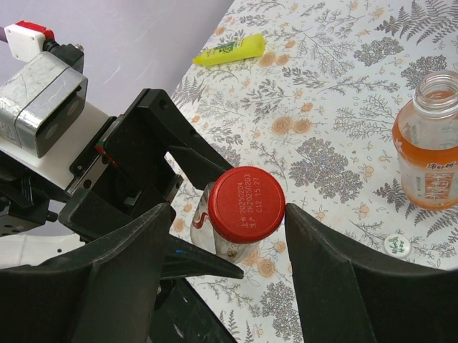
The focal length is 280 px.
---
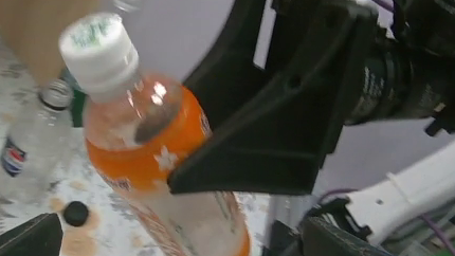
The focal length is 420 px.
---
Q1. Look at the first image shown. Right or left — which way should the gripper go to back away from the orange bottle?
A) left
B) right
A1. A

